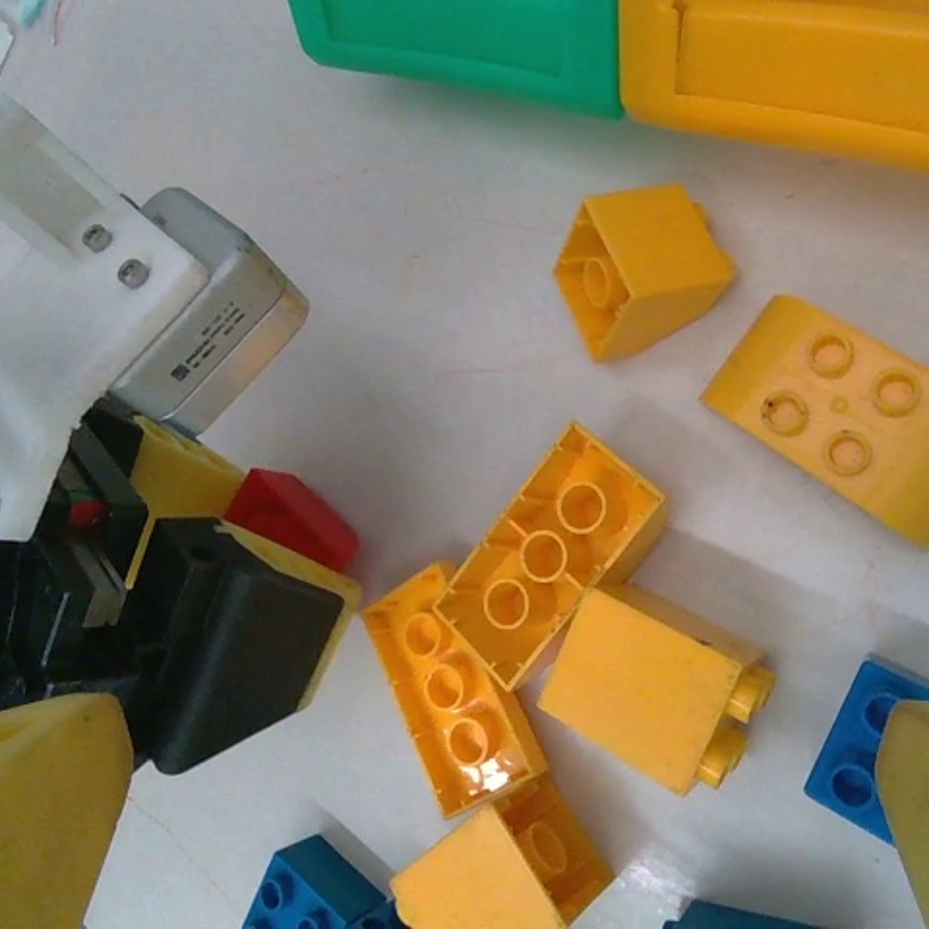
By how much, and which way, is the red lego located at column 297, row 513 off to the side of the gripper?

left: 6 centimeters

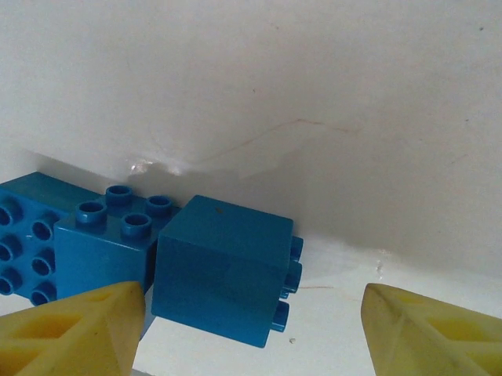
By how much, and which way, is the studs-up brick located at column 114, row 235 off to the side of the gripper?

left: 4 centimeters

